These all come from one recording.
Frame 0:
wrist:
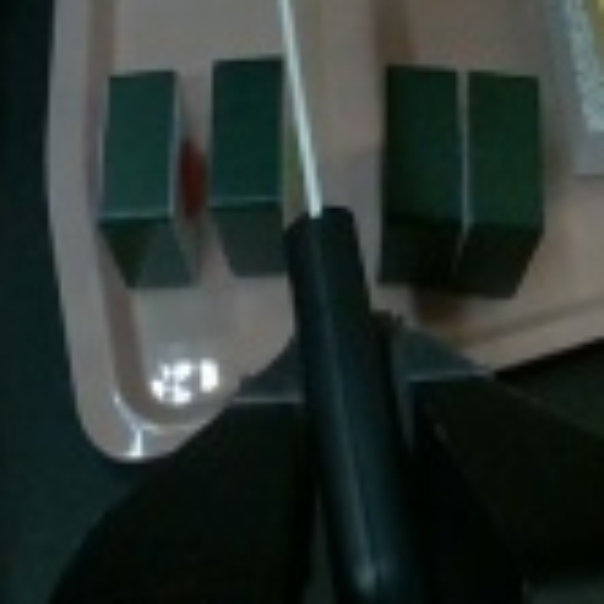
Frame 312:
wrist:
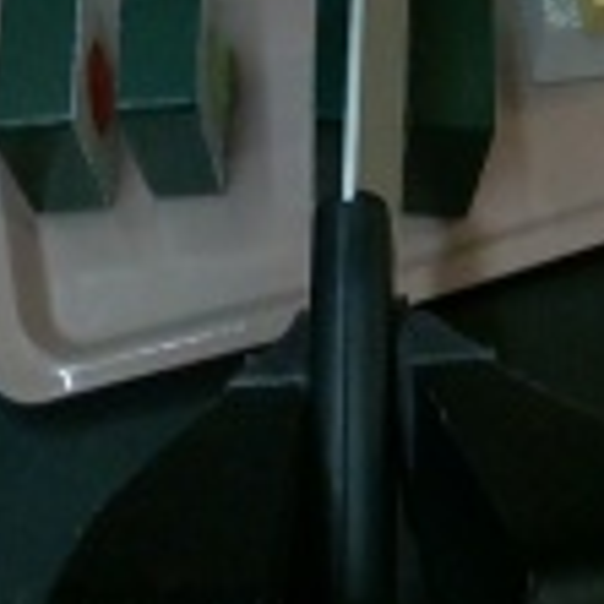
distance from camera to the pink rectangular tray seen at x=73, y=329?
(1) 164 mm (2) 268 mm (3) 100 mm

2

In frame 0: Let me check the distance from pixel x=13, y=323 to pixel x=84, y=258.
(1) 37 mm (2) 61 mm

1

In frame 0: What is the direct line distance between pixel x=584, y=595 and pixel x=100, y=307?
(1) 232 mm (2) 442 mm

1

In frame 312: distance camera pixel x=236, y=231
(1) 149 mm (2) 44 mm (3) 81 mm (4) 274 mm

4

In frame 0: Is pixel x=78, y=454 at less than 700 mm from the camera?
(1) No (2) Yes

2

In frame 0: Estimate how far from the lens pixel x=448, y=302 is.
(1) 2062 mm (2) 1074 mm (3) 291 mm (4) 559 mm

3

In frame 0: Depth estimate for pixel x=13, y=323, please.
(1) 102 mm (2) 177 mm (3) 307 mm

3

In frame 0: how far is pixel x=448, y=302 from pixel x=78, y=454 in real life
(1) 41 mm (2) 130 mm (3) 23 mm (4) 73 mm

2

